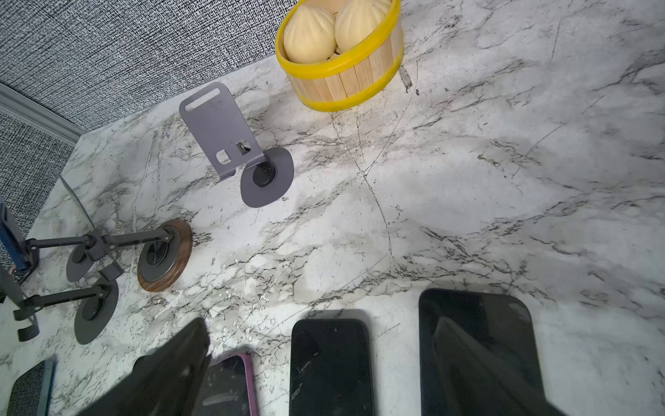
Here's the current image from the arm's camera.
Lining up with the phone at pixel (331, 370) — what's the left/right and up/down move for the gripper?
The offset is 5mm right and 117mm down.
how far do the fingers have to go forward to get to the phone at pixel (331, 370)
About 53mm along the axis.
